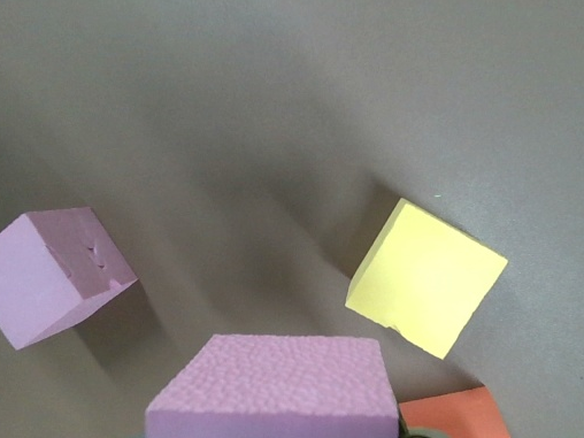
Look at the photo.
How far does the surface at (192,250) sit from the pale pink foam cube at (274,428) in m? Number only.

0.211

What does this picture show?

Several coloured foam-like blocks are seen from above on a plain grey surface, with a pinkish-purple one close to the camera at the bottom edge.

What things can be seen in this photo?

two pinkish-purple blocks, a yellow block, part of an orange-red block, a grey surface

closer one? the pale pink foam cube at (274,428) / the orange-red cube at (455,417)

pale pink foam cube

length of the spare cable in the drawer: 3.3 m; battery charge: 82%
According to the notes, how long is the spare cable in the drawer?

3.3 m

